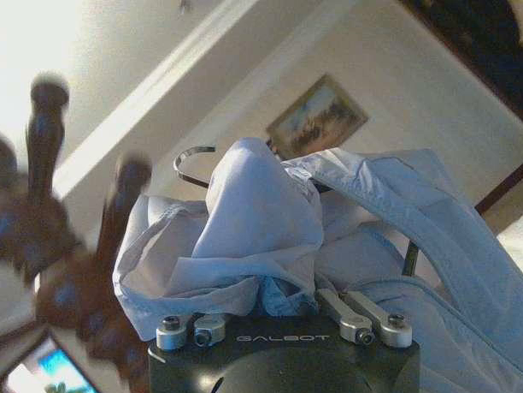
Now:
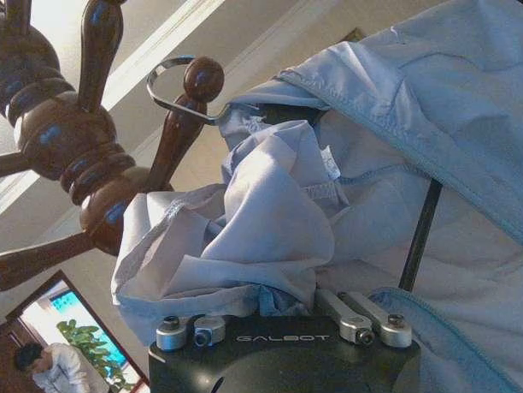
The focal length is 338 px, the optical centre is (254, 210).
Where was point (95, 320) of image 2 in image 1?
[85, 380]
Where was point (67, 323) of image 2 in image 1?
[57, 387]
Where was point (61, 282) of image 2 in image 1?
[49, 342]
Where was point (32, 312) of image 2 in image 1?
[17, 375]
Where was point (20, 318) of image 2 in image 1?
[5, 385]
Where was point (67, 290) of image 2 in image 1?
[56, 350]
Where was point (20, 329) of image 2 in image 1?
out of view
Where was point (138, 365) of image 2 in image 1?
out of view
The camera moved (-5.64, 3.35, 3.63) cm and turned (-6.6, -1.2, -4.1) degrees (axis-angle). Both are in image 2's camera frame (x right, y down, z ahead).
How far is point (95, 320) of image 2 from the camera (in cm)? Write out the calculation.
In image 1: (85, 380)
Lens distortion: small
Corrected for the turn = (85, 380) rotated by (6.6, 1.2, 4.1) degrees = (92, 321)
Disparity in x = 92 − 95 = -3 px, too small to triangulate
Depth ≈ 376.3 cm
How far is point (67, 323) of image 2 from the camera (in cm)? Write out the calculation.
In image 1: (57, 387)
Lens distortion: small
Corrected for the turn = (57, 387) rotated by (6.6, 1.2, 4.1) degrees = (66, 325)
Disparity in y = 325 − 323 = 2 px, too small to triangulate
Depth ≈ 389.5 cm
